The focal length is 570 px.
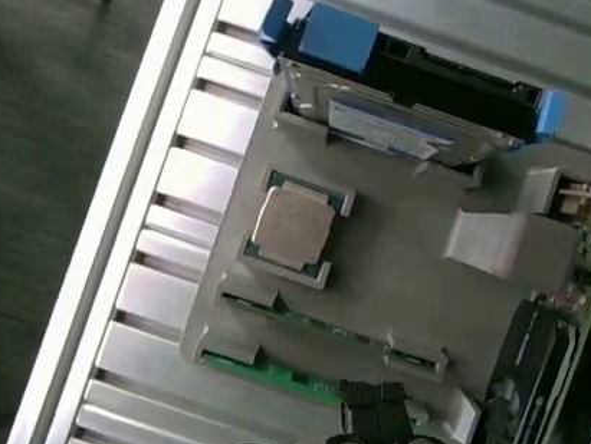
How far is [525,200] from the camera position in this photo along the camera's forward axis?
0.344 metres

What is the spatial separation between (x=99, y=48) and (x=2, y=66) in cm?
21.5

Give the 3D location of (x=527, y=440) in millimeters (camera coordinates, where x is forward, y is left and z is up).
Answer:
(286, -119, -112)

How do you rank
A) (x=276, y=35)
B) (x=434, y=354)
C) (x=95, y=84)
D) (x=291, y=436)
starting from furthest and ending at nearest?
(x=95, y=84)
(x=291, y=436)
(x=434, y=354)
(x=276, y=35)

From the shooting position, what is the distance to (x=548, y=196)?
315 mm

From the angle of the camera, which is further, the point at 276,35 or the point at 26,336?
the point at 26,336

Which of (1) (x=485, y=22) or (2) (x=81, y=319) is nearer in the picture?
(1) (x=485, y=22)

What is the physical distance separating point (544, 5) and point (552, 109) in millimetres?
202

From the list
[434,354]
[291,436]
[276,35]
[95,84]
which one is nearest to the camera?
[276,35]

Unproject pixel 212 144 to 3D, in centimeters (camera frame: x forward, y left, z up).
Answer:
(37.3, 5.4, 5.1)

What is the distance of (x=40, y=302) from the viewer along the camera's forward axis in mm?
1248

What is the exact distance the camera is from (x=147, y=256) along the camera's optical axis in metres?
0.383

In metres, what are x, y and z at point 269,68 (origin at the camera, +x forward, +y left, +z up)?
(0.370, 0.017, 0.101)

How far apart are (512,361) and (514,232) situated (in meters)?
0.125

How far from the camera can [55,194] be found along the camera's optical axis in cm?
124.5

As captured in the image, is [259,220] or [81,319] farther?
[81,319]

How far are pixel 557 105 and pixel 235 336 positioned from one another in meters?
0.244

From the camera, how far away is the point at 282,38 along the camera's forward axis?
212mm

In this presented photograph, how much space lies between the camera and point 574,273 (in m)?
0.299

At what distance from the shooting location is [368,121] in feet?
0.884

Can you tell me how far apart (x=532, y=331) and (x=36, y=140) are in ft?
3.899

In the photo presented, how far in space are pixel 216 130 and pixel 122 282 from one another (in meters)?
0.116

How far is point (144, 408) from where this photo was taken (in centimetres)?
38.2
